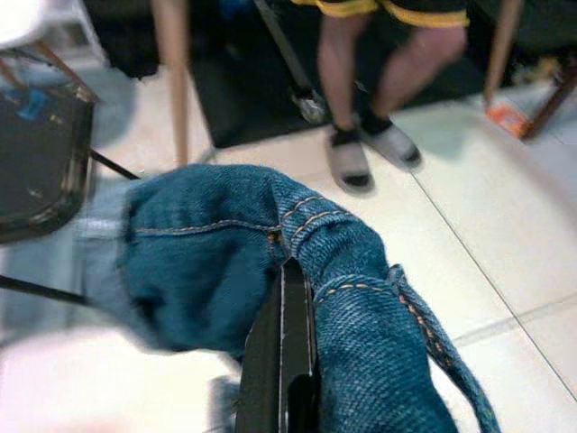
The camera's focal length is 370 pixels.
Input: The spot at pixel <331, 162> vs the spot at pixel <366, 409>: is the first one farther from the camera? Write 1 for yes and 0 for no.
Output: 1
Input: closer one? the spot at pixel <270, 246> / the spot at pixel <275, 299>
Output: The spot at pixel <275, 299>.
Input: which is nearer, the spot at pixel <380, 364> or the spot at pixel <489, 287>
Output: The spot at pixel <380, 364>.
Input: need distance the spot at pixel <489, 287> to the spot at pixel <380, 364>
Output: 972 millimetres.
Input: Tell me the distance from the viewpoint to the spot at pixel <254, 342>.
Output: 78 millimetres.
